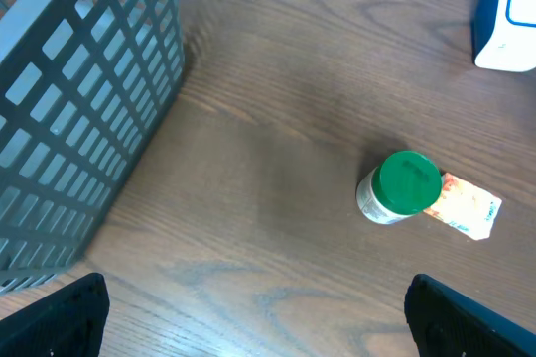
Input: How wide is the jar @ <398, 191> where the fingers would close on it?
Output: 2.4 inches
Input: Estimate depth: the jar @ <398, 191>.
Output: 13.0 inches
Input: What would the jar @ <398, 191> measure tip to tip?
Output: 3.7 inches
